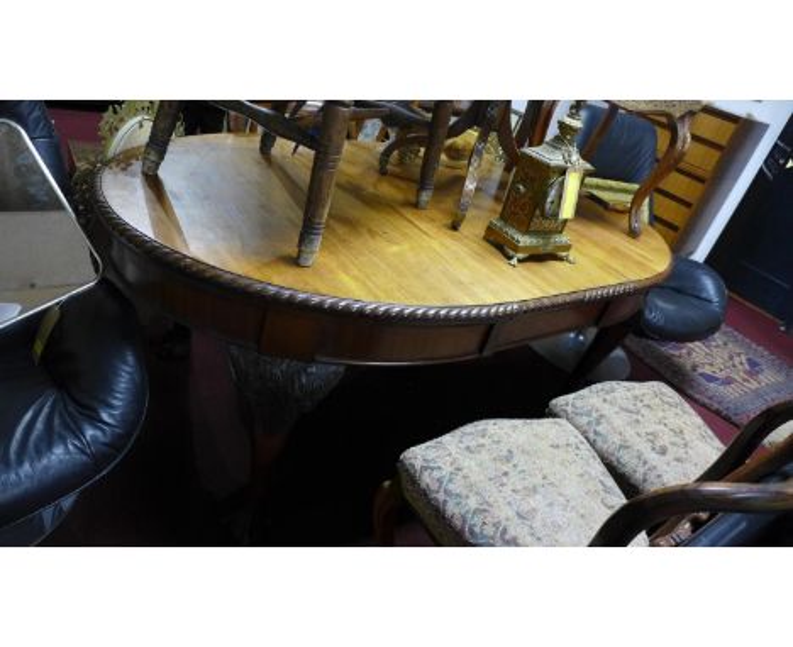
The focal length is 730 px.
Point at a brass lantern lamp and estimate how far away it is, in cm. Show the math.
Position in the image: (543, 195)
Endpoints: (514, 263), (582, 102)
Apparent span = √((582 − 514)² + (263 − 102)²) = 175 px
Physical span ≈ 36.7 cm
Distance = focal length × physical span ÷ apparent span = 730 × 36.7 ÷ 175 = 153.1 cm
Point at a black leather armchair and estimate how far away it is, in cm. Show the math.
Position in the image: (687, 276)
Endpoints: (597, 105), (698, 337)
Apparent span = √((698 − 597)² + (337 − 105)²) = 253 px
Physical span ≈ 88.7 cm
Distance = focal length × physical span ÷ apparent span = 730 × 88.7 ÷ 253 = 255.9 cm
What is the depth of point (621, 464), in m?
1.50
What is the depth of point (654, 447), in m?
1.52
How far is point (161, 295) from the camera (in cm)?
130.2
